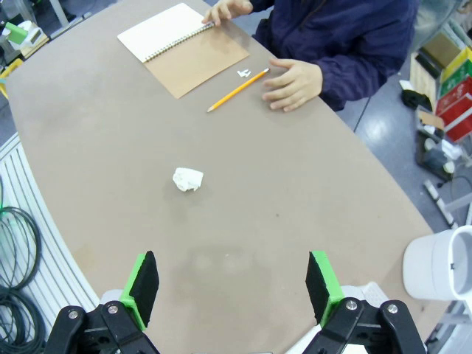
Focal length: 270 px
| the round white bin at pixel (438,258)–the paper at pixel (187,178) distance | 46.4 cm |
| the paper at pixel (187,178) width across | 5.1 cm |
| depth of the paper at pixel (187,178) | 46.4 cm |
